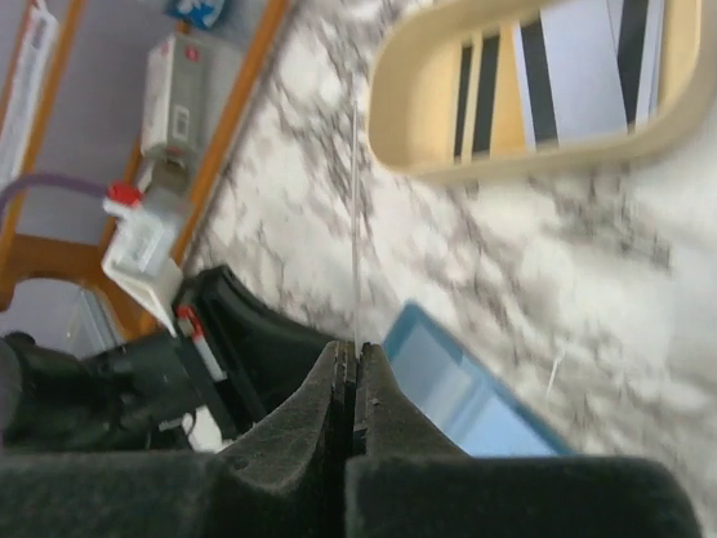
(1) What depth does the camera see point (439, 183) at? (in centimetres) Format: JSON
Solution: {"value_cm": 35}
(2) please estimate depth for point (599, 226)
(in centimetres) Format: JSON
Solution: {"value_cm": 28}
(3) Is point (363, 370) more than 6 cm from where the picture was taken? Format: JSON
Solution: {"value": true}
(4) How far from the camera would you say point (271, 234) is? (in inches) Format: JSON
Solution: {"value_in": 19}
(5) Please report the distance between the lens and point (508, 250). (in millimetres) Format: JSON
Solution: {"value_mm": 321}
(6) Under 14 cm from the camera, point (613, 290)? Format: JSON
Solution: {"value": false}
